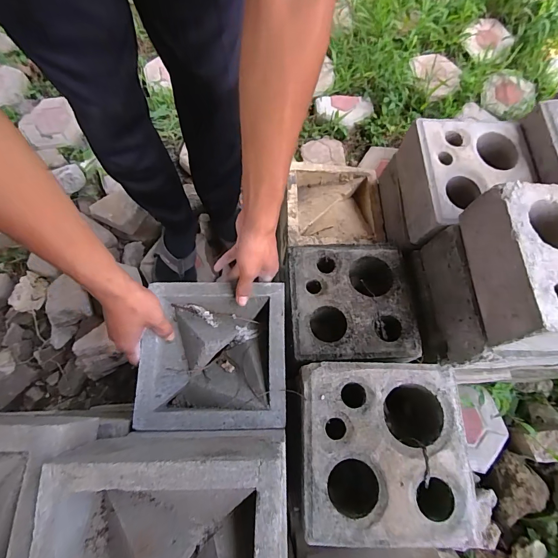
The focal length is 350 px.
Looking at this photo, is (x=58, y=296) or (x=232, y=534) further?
(x=58, y=296)

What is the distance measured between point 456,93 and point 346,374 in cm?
117.0

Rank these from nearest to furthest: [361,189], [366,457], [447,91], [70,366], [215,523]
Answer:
[215,523], [366,457], [361,189], [70,366], [447,91]

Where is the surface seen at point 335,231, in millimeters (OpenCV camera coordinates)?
(117, -97, 715)

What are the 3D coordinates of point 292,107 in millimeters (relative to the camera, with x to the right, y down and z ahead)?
(13, -164, 333)

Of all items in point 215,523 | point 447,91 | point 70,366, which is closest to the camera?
point 215,523

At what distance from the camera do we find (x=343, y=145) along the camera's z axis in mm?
1196

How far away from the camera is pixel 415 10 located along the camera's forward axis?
1252 millimetres

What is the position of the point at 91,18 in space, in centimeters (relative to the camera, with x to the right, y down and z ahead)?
(-23.0, -32.0, 43.1)

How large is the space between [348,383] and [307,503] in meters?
0.143

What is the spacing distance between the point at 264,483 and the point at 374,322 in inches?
13.03

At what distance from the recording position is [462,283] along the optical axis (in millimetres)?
496

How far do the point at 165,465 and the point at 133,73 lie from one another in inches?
21.45

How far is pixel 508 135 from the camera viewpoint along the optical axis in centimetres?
59.3

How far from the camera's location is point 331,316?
66.3 centimetres

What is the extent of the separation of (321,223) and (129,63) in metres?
0.419

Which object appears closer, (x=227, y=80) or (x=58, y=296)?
(x=227, y=80)

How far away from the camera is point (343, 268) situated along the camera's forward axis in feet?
1.936

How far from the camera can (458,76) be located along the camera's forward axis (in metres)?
1.195

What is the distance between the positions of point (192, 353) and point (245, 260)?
0.555ft

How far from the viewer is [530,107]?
1.160 m

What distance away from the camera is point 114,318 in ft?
1.432

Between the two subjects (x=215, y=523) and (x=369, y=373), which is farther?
(x=369, y=373)
